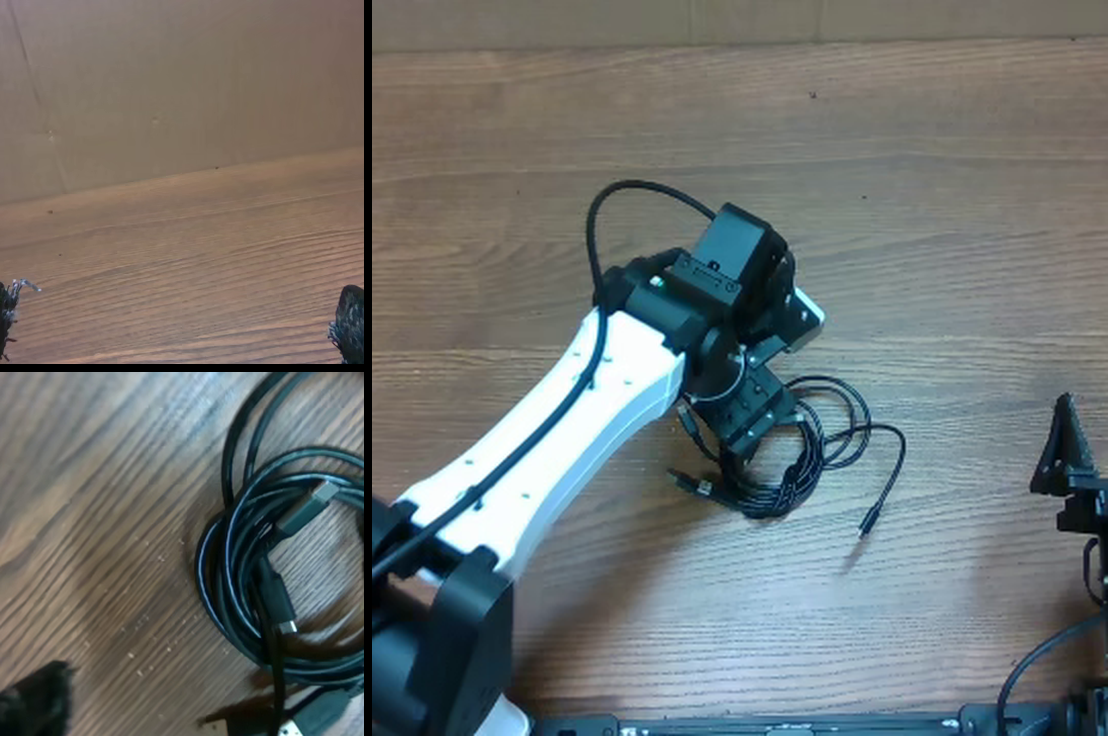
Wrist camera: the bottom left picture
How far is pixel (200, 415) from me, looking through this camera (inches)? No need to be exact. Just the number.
7
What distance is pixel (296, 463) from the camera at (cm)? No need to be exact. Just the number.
17
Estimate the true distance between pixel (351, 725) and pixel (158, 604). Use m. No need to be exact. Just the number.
0.12
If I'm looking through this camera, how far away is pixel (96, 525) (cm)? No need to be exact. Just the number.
19
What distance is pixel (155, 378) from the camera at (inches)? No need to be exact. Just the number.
7
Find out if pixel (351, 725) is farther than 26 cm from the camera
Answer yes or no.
no
